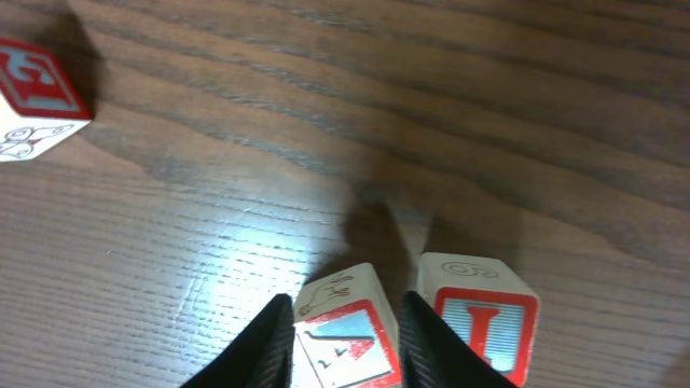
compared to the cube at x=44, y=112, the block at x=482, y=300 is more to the right in this shot.
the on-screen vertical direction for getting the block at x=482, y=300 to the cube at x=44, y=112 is up
